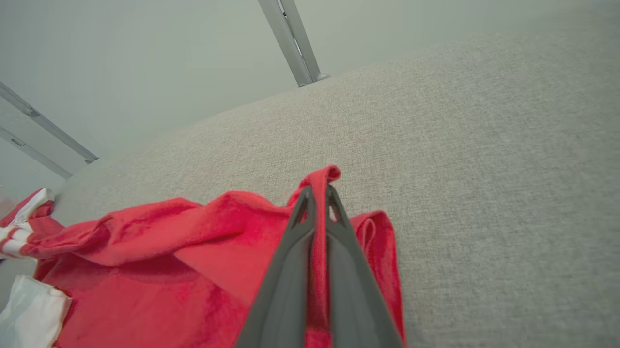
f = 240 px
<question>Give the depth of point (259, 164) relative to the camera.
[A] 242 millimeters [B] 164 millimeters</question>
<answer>[A] 242 millimeters</answer>
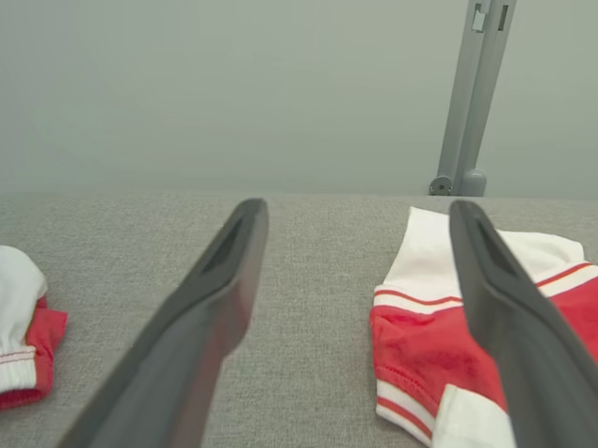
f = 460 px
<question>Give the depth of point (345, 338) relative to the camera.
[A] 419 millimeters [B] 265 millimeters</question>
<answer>[B] 265 millimeters</answer>
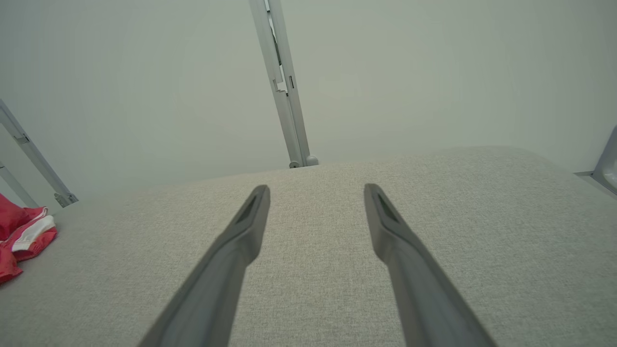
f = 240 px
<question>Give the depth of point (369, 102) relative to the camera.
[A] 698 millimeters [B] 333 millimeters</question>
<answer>[A] 698 millimeters</answer>
